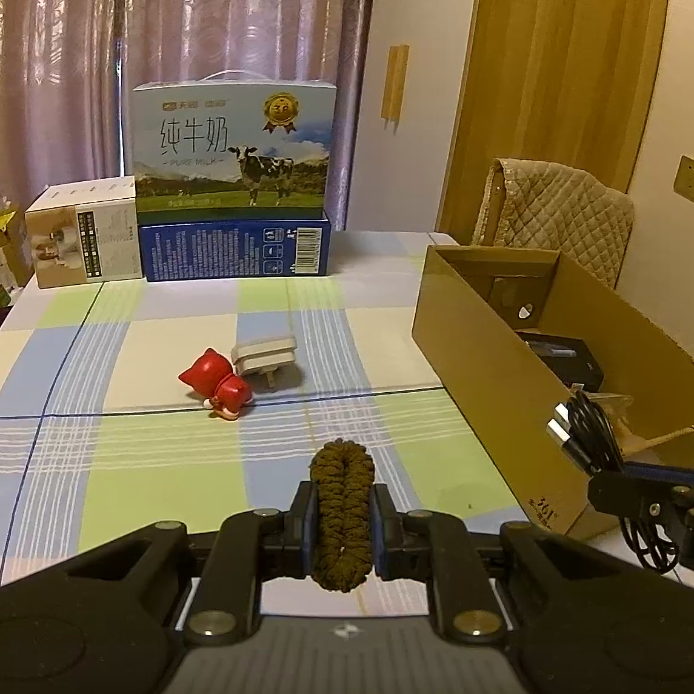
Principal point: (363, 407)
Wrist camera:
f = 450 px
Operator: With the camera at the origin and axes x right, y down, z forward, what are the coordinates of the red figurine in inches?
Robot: (-5.1, -0.3, 16.7)
